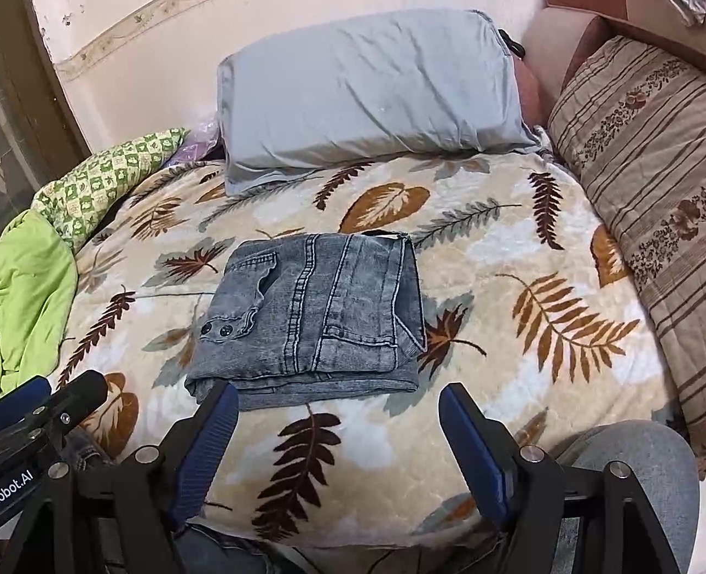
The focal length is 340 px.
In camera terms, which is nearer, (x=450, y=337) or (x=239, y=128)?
(x=450, y=337)

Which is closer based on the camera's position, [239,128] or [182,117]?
[239,128]

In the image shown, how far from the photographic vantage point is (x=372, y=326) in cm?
31.9

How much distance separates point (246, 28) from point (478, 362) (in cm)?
105.7

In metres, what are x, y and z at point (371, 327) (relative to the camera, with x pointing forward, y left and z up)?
(0.318, -0.018, -0.038)

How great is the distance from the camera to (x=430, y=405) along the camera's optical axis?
11.48 inches

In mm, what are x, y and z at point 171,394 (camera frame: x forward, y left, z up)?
(334, 208, -124)

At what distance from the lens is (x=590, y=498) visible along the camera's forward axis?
57mm

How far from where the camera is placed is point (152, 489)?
0.060 meters

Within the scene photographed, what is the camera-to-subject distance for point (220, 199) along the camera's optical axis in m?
0.653

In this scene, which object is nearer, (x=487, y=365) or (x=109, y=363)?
(x=487, y=365)

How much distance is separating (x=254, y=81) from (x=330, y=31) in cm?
20.7

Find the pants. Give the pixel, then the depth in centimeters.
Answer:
(319, 327), 31.5 centimeters

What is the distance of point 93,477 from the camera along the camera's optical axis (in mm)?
58

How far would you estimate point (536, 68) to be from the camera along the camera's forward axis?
0.674m

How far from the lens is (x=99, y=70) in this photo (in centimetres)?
75.6

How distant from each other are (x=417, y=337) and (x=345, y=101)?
502 millimetres

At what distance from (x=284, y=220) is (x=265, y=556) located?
23.02 inches
